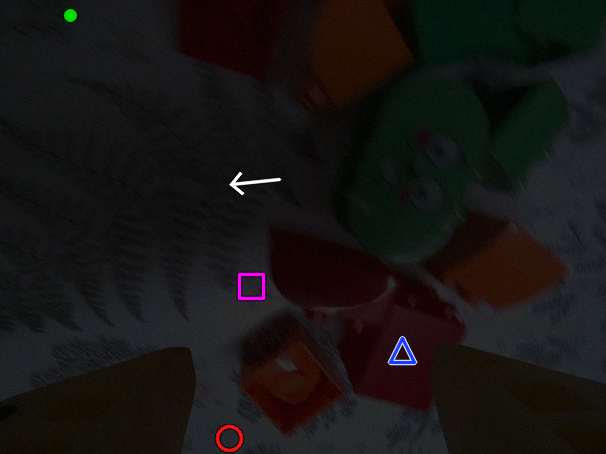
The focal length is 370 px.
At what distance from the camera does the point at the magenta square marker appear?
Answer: I'd estimate 156 mm.
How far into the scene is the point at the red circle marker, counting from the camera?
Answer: Approximately 170 mm.
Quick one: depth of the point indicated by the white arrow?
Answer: The point indicated by the white arrow sits about 147 mm away.
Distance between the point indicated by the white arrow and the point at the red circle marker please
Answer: About 117 mm apart.
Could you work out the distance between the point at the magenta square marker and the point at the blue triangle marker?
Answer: Straight line: 66 mm.
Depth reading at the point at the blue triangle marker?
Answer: 135 mm.
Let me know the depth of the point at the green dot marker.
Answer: It's roughly 128 mm from the lens.
